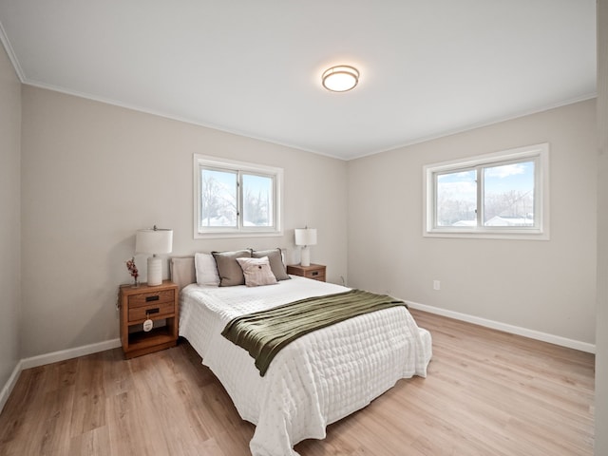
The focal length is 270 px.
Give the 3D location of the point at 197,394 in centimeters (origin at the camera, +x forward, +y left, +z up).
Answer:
(199, 78, -122)

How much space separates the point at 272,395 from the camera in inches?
57.7

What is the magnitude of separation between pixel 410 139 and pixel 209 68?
2873 mm

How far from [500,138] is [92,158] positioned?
4.42 m

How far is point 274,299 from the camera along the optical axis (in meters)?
2.49

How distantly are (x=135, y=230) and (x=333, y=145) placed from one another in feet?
9.66

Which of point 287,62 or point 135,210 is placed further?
point 135,210

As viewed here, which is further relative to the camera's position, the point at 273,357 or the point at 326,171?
the point at 326,171

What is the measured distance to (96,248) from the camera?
2654 mm

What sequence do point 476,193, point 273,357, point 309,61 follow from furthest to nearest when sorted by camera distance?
point 476,193 → point 309,61 → point 273,357

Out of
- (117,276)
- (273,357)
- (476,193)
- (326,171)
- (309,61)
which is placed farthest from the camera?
(326,171)

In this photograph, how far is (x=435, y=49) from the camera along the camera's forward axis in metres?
1.95

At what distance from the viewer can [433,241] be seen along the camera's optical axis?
382 centimetres

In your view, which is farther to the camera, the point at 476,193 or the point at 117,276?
the point at 476,193

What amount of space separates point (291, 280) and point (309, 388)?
1.87 metres

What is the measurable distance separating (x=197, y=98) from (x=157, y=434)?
2.73 meters

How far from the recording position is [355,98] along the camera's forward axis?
8.81 feet

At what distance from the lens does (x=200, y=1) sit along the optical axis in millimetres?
1548

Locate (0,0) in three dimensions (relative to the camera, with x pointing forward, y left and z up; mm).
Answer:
(1546, 1726, 1294)

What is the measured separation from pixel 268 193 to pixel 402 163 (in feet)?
6.87

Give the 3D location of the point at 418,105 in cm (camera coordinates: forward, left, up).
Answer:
(284, -120, 128)

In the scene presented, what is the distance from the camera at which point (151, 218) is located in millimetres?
2975

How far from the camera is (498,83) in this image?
2.40 metres
